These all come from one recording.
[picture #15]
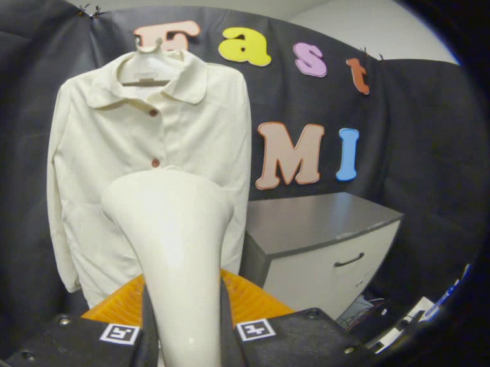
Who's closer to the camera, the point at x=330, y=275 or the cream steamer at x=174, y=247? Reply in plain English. Comparing the point at x=330, y=275 with the cream steamer at x=174, y=247, the nearer to the camera is the cream steamer at x=174, y=247.
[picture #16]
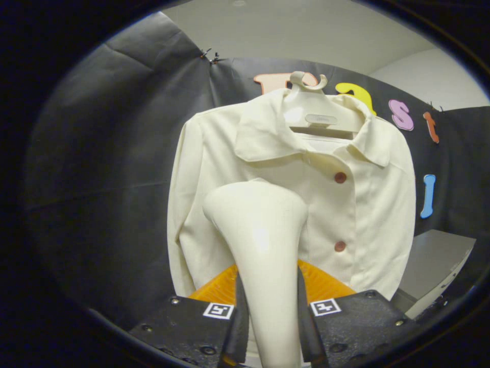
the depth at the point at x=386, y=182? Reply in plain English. The camera sees the point at x=386, y=182 at a depth of 0.173 meters.
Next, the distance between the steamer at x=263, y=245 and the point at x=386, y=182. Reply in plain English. The distance from the steamer at x=263, y=245 to the point at x=386, y=182 is 0.206 meters.
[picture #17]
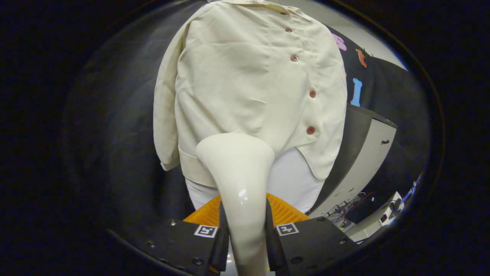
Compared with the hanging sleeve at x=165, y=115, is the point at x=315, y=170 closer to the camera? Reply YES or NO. NO
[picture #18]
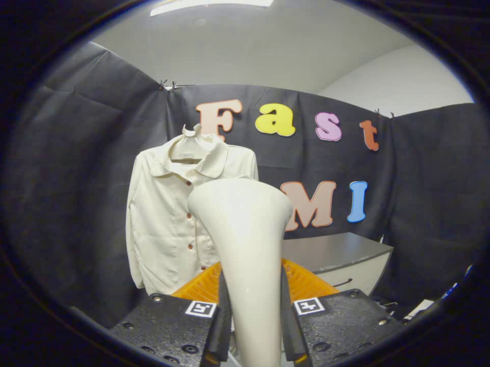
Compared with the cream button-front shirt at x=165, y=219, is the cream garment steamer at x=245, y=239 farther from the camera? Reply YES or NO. NO
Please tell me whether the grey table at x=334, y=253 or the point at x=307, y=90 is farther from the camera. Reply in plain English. Of the two, the grey table at x=334, y=253 and the point at x=307, y=90, the farther is the point at x=307, y=90.
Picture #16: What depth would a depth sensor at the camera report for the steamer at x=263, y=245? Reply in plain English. The distance between the lens and the steamer at x=263, y=245 is 0.111 meters.
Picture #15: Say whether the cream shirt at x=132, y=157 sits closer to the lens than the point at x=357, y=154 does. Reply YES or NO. YES
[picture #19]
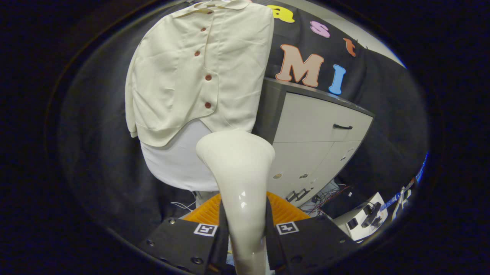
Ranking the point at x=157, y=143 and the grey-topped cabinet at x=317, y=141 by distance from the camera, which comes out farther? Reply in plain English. Out of the point at x=157, y=143 and the grey-topped cabinet at x=317, y=141, the one further from the camera is the grey-topped cabinet at x=317, y=141.
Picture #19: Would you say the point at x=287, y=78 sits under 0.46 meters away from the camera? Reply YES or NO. NO
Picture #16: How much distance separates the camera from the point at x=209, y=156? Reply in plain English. Measured from the camera, the point at x=209, y=156 is 0.208 meters away.
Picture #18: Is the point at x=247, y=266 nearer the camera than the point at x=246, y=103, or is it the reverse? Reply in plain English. Of the point at x=247, y=266 and the point at x=246, y=103, the shallower in depth is the point at x=247, y=266.
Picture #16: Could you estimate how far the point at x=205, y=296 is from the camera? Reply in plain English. The point at x=205, y=296 appears at a camera distance of 0.075 meters.
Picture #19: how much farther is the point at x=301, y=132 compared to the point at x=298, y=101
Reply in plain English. The point at x=301, y=132 is farther from the camera than the point at x=298, y=101 by 0.054 meters.
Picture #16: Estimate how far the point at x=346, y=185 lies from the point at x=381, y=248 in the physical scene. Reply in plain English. As the crow flies, the point at x=381, y=248 to the point at x=346, y=185 is 0.132 meters.
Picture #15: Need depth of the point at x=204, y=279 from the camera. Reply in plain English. The z-distance from the camera to the point at x=204, y=279 is 0.104 meters.
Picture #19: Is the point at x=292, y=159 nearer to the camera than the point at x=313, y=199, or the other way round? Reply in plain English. From the camera's viewpoint, the closer of the point at x=313, y=199 and the point at x=292, y=159 is the point at x=292, y=159.
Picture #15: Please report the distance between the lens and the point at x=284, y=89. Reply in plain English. Along the camera's viewing axis, the point at x=284, y=89 is 0.790 meters out.
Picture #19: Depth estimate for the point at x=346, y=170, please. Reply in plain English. The estimated depth of the point at x=346, y=170 from the camera is 1.093 meters.
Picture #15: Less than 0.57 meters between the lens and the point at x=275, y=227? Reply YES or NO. YES
